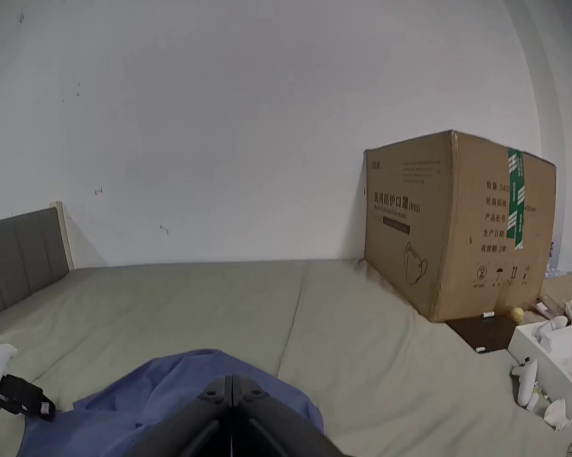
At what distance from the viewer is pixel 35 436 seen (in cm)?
17.6

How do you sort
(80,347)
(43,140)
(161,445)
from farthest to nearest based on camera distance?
(43,140), (80,347), (161,445)

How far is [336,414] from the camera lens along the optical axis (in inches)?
13.48

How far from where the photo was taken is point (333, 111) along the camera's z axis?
1103mm

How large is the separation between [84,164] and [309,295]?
1.200 m

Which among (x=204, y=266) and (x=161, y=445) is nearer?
(x=161, y=445)

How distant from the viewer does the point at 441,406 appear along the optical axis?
1.123 ft

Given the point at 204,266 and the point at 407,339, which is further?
the point at 204,266

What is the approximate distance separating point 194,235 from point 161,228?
16.4 centimetres

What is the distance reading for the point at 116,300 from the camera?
0.722 meters

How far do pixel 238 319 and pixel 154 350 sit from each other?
0.232 m

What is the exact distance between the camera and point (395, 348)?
0.521m

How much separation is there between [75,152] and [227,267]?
0.978m

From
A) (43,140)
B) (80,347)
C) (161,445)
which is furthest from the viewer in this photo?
(43,140)

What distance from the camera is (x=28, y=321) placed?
0.513m

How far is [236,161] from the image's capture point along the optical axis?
1104mm

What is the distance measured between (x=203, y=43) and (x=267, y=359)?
1267 millimetres

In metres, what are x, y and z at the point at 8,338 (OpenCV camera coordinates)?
(-0.781, 0.288, 0.404)

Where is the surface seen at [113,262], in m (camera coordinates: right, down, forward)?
(-0.855, 0.150, 1.114)

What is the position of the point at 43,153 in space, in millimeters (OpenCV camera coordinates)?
(-1246, -477, 968)

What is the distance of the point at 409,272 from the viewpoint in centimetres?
79.1

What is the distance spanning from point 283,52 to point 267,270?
96.5 cm

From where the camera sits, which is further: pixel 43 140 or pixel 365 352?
pixel 43 140
